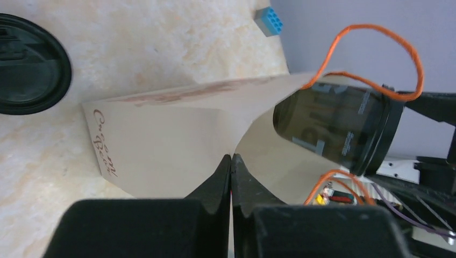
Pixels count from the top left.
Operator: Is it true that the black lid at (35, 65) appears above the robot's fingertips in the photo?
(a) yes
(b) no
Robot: a
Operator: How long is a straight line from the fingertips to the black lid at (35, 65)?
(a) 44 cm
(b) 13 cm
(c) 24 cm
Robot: c
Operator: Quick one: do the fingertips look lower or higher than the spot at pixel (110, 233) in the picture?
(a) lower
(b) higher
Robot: b
